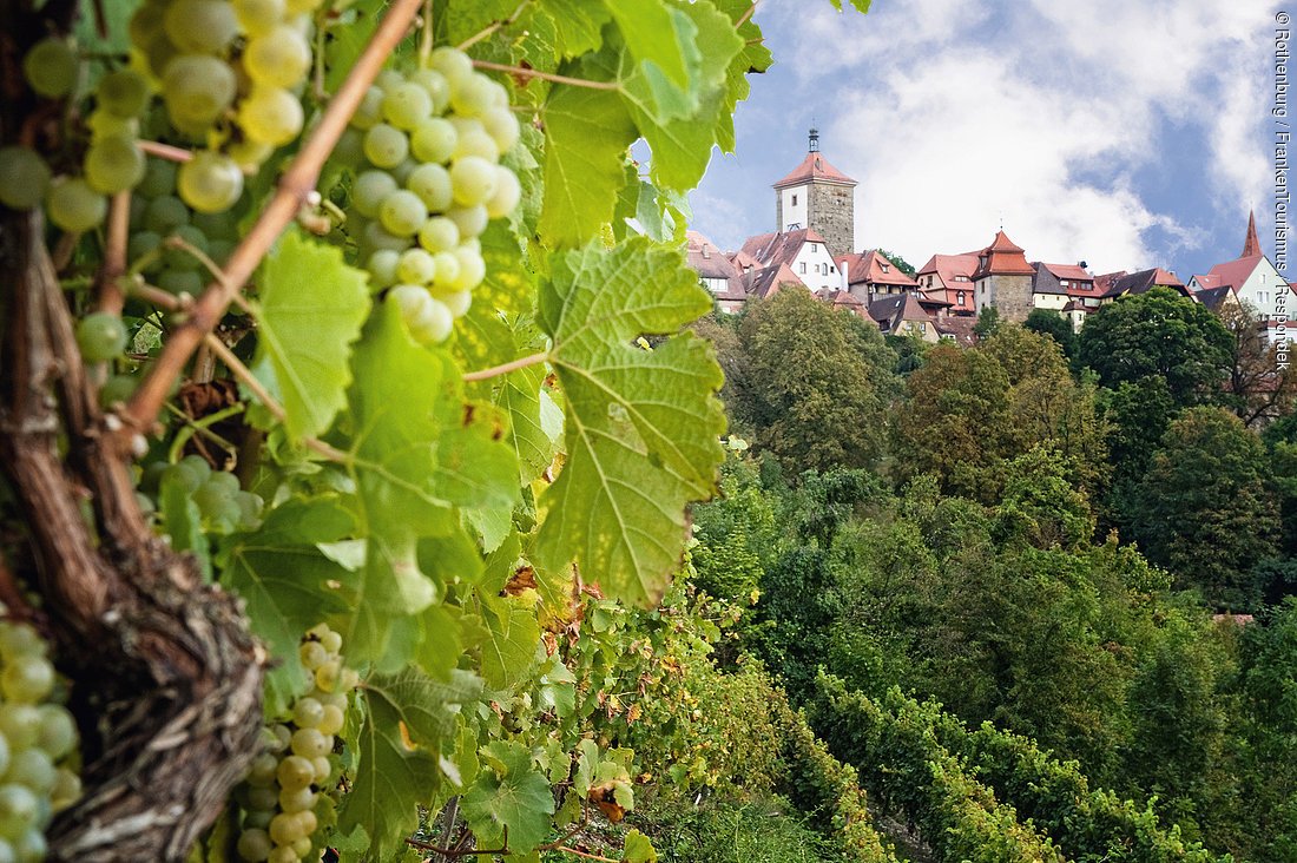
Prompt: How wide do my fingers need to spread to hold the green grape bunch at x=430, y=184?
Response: approximately 3.7 inches

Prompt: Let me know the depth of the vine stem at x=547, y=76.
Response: approximately 32.1 inches

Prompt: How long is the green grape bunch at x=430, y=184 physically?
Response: approximately 5.8 inches

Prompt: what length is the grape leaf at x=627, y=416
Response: approximately 7.4 inches

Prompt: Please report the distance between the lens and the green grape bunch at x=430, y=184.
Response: approximately 31.3 inches

